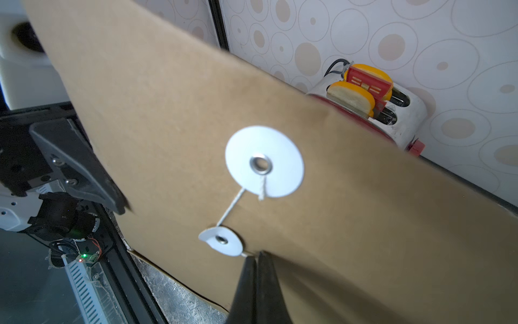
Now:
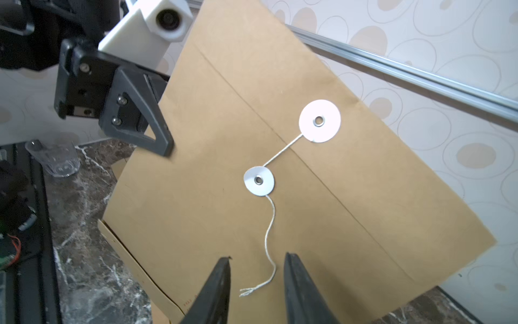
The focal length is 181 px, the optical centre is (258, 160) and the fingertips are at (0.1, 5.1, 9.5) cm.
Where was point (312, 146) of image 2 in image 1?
[268, 202]
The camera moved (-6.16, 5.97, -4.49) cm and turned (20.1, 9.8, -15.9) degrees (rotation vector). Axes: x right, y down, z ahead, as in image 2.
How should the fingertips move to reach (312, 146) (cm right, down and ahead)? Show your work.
Match in image 1: (268, 202)
Lens distortion: small
With the camera's turn undone = (268, 202) rotated by (-20.1, -9.8, 15.9) degrees = (212, 275)
Shift in y = 275 - 146 = 129 px
Pixels from centre = 275 - 160 = 115 px
Depth = (focal length * move down - pixels from centre * move ahead) / shift = (181 * 5.97 - 115 * (-4.49)) / 129 = (1080.57 - (-516.35)) / 129 = 1596.92 / 129 = 12.4 cm
Right of the camera = (x - centre x) * depth / focal length = (312 - 258) * 12.4 / 181 = 3.7 cm
Down from the camera = (y - centre y) * depth / focal length = (146 - 160) * 12.4 / 181 = -1.0 cm
From the fingertips = (right, down, depth) - fingertips = (3.7, -1.0, 12.4) - (0.1, 5.1, 9.5) = (3.6, -6.1, 2.9) cm
If I closed now, would that point be between the fingertips? no
